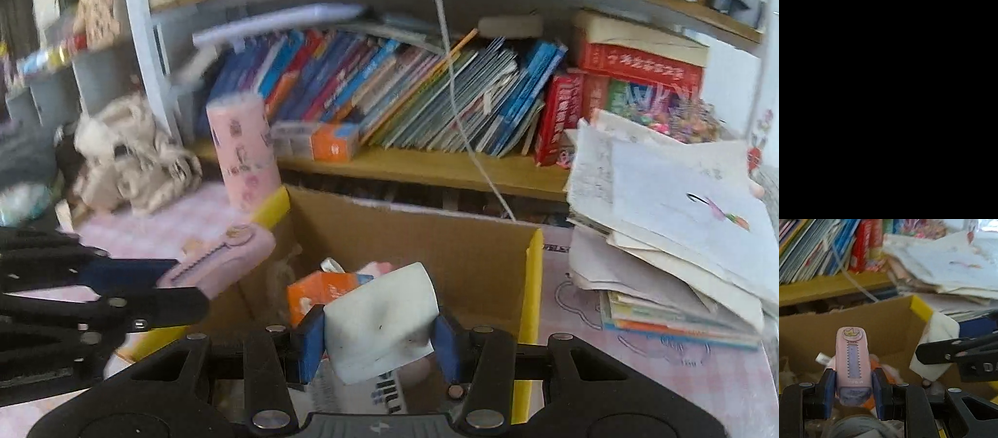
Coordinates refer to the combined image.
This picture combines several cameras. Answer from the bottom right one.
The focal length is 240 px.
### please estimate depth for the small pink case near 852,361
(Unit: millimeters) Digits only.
157

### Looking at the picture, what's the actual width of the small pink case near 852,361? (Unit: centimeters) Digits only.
2.3

